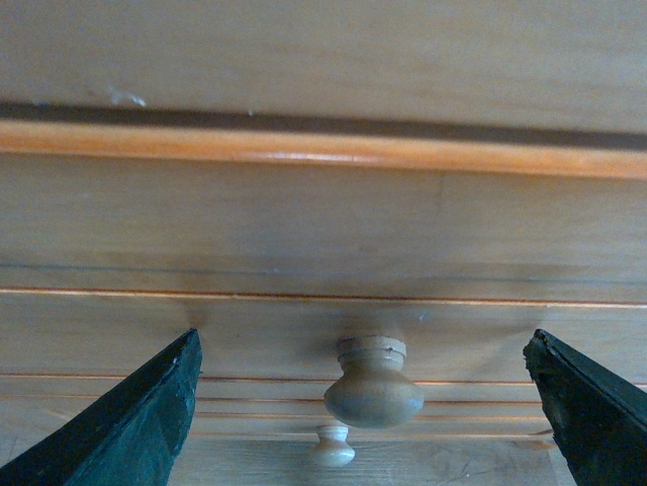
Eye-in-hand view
- need distance the surface at (258,387) to the surface at (373,455)
(in millimetres) No need to be exact.
- around 302 millimeters
- Which object, the surface at (373,455) or the surface at (45,190), has more distance to the camera?
- the surface at (373,455)
- i need the depth for the surface at (67,366)
(in millimetres) No need to be exact.
- around 124 millimeters
- how much further is the surface at (258,387) than the surface at (376,34) from the cam
(in millimetres) No need to be exact.
- around 106 millimeters
